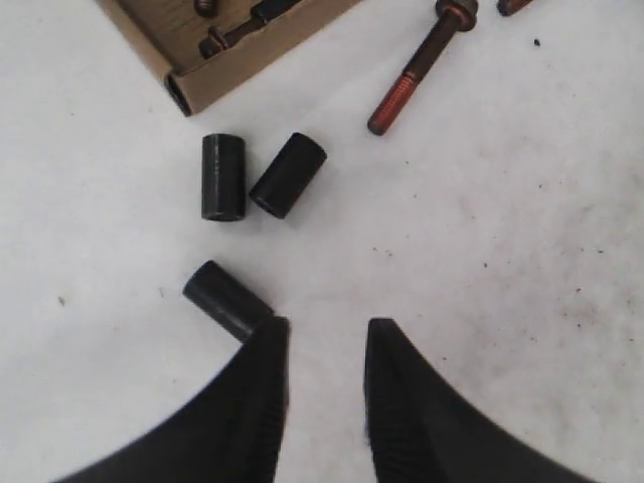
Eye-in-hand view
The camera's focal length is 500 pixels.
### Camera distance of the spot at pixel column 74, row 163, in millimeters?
211 millimeters

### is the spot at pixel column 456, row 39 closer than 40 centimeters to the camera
Yes

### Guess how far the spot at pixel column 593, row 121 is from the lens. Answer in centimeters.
23.4 centimeters

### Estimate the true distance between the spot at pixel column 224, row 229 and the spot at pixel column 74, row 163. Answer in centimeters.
6.9 centimeters

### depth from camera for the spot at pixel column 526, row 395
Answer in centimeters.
21.1 centimeters

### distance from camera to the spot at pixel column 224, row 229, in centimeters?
21.2 centimeters

